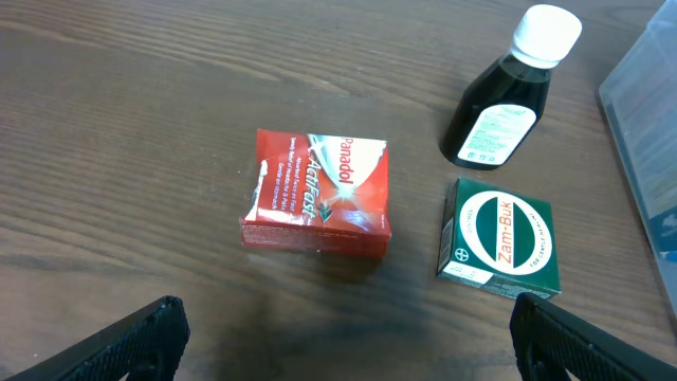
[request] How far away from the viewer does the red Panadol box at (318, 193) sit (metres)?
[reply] 0.197 m from the camera.
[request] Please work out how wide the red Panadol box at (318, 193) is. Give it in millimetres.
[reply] roughly 77 mm
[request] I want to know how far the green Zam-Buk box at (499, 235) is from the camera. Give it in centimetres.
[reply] 20.1 cm, roughly.
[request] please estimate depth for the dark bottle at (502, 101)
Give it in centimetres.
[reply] It's about 20.8 cm away.
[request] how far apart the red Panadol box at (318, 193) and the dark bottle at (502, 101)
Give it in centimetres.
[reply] I get 12.5 cm.
